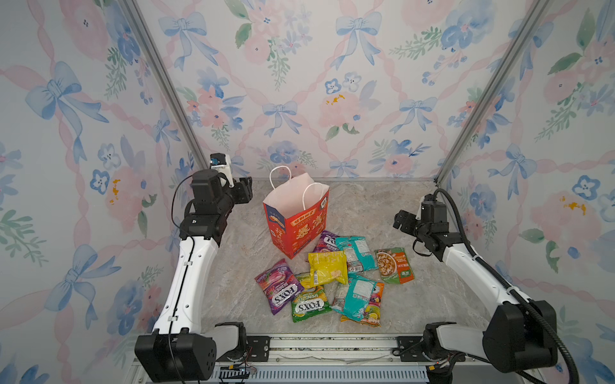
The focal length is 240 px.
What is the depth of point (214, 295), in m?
0.863
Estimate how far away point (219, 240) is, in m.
0.524
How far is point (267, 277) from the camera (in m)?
0.876
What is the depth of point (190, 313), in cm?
40.5
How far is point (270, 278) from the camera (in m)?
0.874
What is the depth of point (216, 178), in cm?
53.9
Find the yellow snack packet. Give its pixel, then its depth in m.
(325, 267), 0.876 m
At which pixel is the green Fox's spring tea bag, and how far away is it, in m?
(311, 302), 0.823 m
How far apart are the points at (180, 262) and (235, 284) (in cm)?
47.2
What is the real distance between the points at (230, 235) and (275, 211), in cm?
36.3
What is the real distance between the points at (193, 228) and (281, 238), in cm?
40.1
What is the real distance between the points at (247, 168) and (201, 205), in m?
0.716
